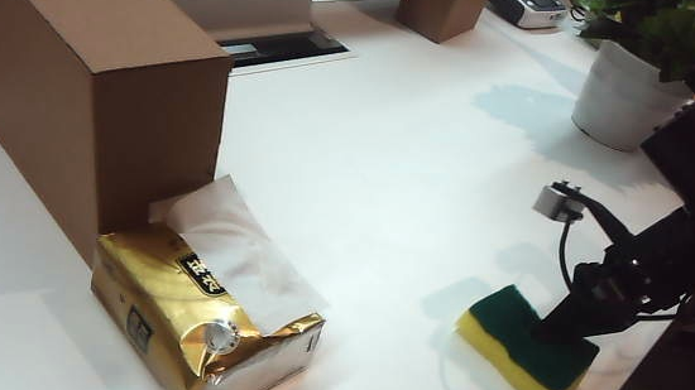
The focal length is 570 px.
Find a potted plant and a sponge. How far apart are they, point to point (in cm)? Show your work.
Potted plant: pixel (645, 47), depth ≈ 77.3 cm
Sponge: pixel (527, 346), depth ≈ 48.2 cm
Difference across the image ≈ 44.5 cm
Depth difference = 77.3 - 48.2 = 29.1 cm
Straight-line distance = sqrt(difference across the image^2 + depth difference^2) = sqrt(44.5^2 + 29.1^2) = 53.2 cm
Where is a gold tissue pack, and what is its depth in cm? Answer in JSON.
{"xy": [206, 336], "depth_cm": 35.1}
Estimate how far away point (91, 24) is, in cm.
34.1
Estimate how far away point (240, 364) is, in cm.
35.1
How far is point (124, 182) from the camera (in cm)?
37.6
